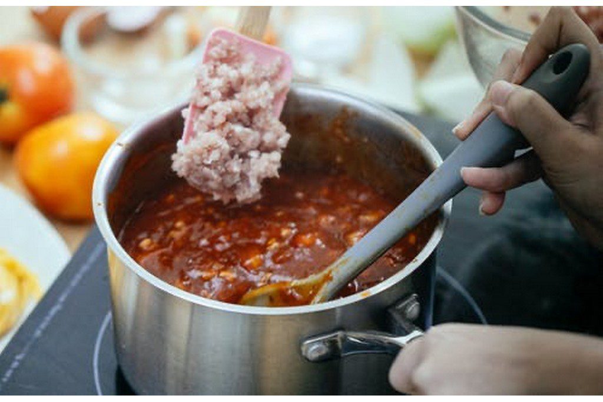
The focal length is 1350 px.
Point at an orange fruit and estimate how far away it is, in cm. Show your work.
Pixel: (64, 163)
Opposite edges: (46, 211), (82, 112)
Size in pixels = √((82 - 46)² + (211 - 112)²) = 105 px
True size ≈ 6.8 cm
Depth = focal length × true size / size in pixels = 1350 × 6.8 / 105 = 87.4 cm
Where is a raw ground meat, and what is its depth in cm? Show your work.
Pixel: (233, 126)
Opposite edges: (225, 202), (238, 45)
Size in pixels = √((238 - 225)² + (202 - 45)²) = 158 px
True size ≈ 8.4 cm
Depth = focal length × true size / size in pixels = 1350 × 8.4 / 158 = 71.8 cm
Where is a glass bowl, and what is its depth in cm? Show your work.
Pixel: (132, 61)
Opposite edges: (73, 64), (201, 57)
Size in pixels = √((201 - 73)² + (64 - 57)²) = 128 px
True size ≈ 9.5 cm
Depth = focal length × true size / size in pixels = 1350 × 9.5 / 128 = 100.2 cm
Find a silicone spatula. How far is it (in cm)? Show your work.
Pixel: (438, 183)
Opposite edges: (250, 304), (587, 60)
Size in pixels = √((587 - 250)² + (304 - 60)²) = 416 px
True size ≈ 20.4 cm
Depth = focal length × true size / size in pixels = 1350 × 20.4 / 416 = 66.2 cm
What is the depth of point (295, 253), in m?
0.72
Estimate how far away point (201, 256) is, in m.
0.72
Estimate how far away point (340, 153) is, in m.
0.79
